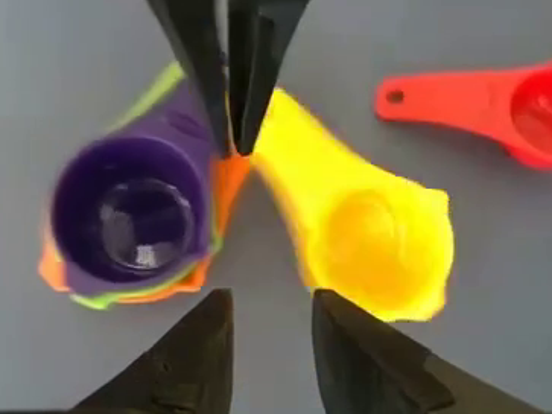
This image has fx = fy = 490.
The spot at pixel column 303, row 67 has a depth from the camera of 321 millimeters.
The segment joining the spot at pixel column 102, row 9 and the purple cup at column 126, row 219 has a length of 155 millimeters.
The range from the camera to the purple cup at column 126, row 219 is 247 millimeters.
The spot at pixel column 140, row 233 has a depth from the camera of 246 millimeters.
